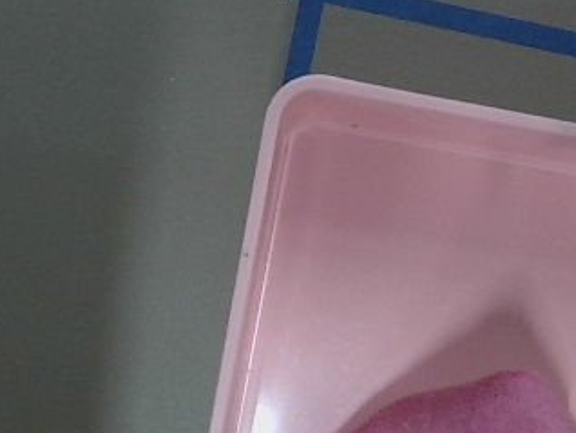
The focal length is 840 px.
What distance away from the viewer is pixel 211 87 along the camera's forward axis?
339 millimetres

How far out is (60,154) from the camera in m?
0.340

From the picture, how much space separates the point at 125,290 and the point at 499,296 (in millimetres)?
154

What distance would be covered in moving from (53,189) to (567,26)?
0.723 ft

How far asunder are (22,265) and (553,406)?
0.218m

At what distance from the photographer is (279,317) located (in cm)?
34.5

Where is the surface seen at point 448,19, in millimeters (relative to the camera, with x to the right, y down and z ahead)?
(65, -81, 339)

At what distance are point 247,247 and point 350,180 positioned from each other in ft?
0.348

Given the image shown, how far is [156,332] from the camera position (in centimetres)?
34.7

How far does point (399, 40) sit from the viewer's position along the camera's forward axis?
33.9cm

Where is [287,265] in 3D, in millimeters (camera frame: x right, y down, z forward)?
(0, 20, 343)

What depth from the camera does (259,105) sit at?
34.0 cm

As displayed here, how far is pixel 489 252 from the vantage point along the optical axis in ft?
1.132

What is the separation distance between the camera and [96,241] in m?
0.344

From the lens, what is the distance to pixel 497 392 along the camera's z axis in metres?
0.321

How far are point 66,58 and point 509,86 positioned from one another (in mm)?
180

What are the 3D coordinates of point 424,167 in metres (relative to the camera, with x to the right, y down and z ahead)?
(0.056, -0.020, 0.340)

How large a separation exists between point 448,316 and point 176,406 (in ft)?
0.390
